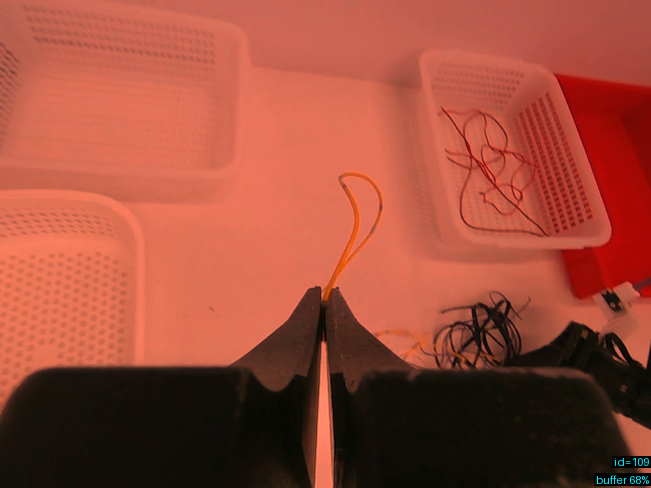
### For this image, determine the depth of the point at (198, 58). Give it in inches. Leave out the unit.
24.3

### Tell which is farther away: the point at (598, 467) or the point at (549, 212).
point at (549, 212)

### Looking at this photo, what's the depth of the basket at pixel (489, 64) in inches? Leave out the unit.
26.6

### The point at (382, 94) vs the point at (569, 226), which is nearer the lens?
point at (569, 226)

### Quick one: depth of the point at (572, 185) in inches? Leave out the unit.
24.9

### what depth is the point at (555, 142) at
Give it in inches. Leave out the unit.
26.2

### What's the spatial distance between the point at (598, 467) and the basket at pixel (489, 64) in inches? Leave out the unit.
30.9

